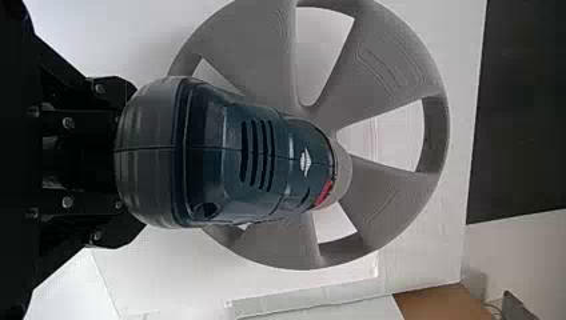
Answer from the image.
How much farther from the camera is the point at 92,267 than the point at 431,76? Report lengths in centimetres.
about 13.4 cm
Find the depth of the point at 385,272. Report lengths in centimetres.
about 115.0 cm
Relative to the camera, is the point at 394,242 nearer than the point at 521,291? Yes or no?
yes
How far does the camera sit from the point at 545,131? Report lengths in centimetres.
about 110.3 cm
